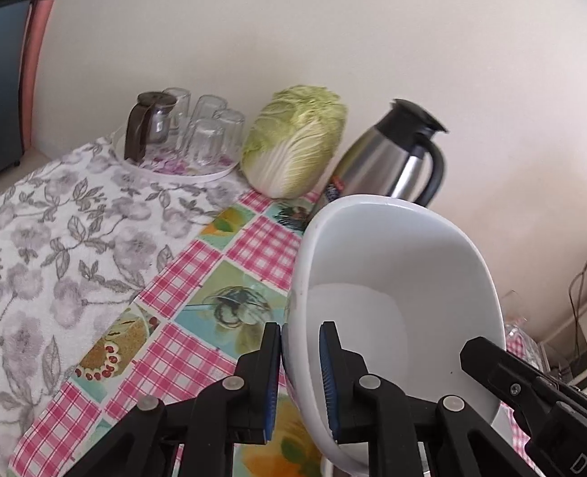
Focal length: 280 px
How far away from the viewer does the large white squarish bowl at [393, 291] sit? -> 0.150 metres
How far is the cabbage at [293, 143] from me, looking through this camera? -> 0.403 metres
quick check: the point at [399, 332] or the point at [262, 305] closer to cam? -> the point at [399, 332]
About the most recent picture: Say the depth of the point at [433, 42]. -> 0.378 metres
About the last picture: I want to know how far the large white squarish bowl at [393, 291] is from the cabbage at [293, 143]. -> 0.313 metres
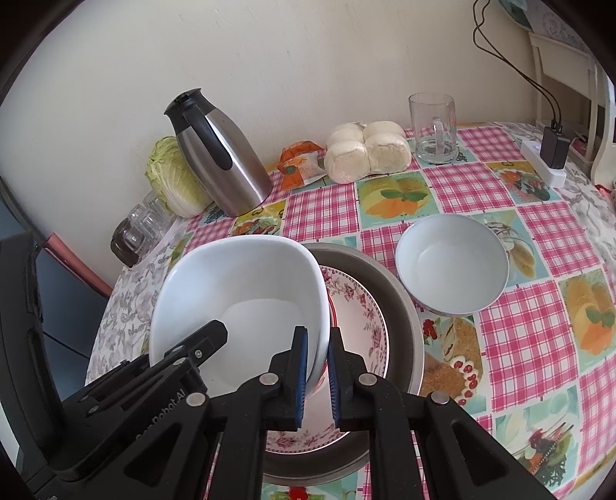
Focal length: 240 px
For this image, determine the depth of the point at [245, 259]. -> 0.154 metres
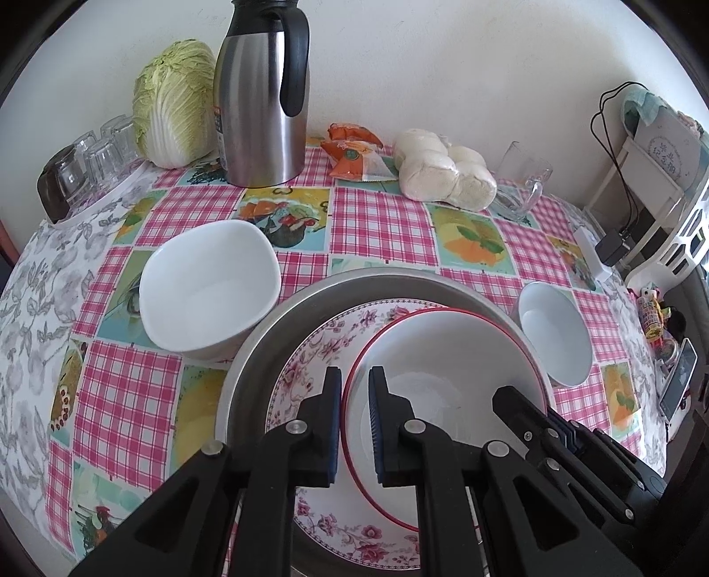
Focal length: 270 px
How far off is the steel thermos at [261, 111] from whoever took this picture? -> 0.243 metres
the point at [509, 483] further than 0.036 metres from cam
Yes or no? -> yes
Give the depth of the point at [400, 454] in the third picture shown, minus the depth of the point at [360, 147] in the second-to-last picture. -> -0.257 metres
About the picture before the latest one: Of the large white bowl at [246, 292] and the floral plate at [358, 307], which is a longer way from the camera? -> the floral plate
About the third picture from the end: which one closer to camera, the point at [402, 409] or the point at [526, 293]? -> the point at [402, 409]
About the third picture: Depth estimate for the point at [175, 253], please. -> 0.189 metres
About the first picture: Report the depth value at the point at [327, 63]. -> 0.470 metres
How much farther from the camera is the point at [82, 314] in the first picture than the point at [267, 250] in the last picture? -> 0.031 metres
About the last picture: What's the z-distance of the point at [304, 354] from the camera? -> 0.162 metres
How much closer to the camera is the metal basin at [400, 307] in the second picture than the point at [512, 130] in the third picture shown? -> 0.240 metres
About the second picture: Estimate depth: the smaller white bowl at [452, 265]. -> 0.213 metres
